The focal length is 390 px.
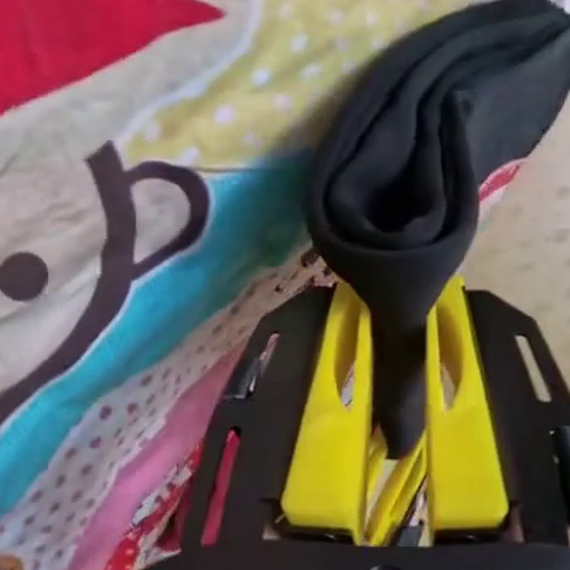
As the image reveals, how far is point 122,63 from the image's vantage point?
0.088m

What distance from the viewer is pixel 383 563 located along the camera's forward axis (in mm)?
47

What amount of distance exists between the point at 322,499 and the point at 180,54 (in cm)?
11.4

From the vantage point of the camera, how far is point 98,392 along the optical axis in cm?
16.4

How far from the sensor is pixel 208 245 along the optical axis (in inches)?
6.74

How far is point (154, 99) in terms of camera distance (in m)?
0.104

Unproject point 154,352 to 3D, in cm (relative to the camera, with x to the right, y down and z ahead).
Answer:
(-6.4, 3.2, 18.7)

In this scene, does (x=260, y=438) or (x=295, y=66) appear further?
(x=295, y=66)

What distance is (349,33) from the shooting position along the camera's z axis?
144mm

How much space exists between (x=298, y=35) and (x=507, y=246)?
1414 mm

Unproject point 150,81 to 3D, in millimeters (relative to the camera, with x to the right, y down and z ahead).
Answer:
(-40, -54, 99)

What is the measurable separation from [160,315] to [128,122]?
0.089 meters

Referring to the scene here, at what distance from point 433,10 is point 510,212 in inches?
49.98

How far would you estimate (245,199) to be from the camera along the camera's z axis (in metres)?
0.171

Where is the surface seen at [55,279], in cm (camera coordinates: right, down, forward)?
(-7.4, -0.2, 11.7)

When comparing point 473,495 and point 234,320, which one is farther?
point 234,320

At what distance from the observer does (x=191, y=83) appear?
4.33 inches

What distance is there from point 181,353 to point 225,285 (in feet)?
0.158

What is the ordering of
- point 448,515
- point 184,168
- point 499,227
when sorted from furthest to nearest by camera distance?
point 499,227 → point 184,168 → point 448,515

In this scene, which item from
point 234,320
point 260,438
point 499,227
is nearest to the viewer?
point 260,438

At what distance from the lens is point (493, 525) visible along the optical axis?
0.173 feet

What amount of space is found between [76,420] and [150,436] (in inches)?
3.76
